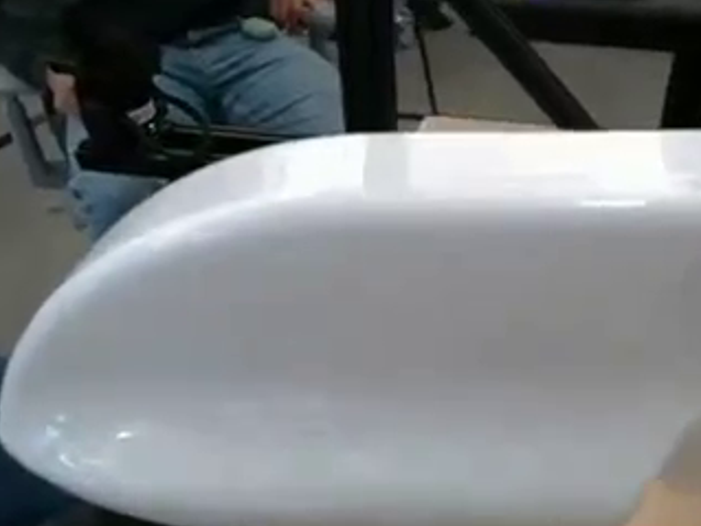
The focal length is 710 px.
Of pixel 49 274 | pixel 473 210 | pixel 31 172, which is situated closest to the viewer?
pixel 473 210

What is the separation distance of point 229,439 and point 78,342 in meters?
0.016

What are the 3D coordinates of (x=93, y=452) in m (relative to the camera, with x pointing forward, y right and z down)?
(0.067, -0.023, 0.017)

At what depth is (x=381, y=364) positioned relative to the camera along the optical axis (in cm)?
6.3

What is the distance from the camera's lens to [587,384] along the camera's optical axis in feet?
0.204

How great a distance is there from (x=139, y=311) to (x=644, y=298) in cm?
4.4

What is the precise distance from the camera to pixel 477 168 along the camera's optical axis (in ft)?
0.202

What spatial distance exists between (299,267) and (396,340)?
0.010 meters

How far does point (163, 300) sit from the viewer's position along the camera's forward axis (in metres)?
0.064

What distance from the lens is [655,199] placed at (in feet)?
0.186

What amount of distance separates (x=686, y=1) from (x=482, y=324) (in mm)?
909

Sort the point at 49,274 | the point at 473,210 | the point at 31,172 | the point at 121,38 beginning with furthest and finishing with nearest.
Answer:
the point at 49,274 → the point at 31,172 → the point at 121,38 → the point at 473,210

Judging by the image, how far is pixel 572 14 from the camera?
2.827 feet

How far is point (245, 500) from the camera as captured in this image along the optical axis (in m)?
0.065

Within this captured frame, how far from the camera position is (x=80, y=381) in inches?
2.64

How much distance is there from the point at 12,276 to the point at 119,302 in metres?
2.215

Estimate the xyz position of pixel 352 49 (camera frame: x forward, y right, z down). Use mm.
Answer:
(554, 5, -160)

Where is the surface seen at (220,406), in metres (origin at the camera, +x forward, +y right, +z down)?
(0.066, -0.011, 0.013)

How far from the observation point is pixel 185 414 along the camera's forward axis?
0.066 m

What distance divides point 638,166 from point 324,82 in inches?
52.26

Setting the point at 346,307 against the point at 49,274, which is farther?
the point at 49,274

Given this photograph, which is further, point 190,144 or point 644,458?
point 190,144

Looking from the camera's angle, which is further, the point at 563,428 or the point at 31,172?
the point at 31,172
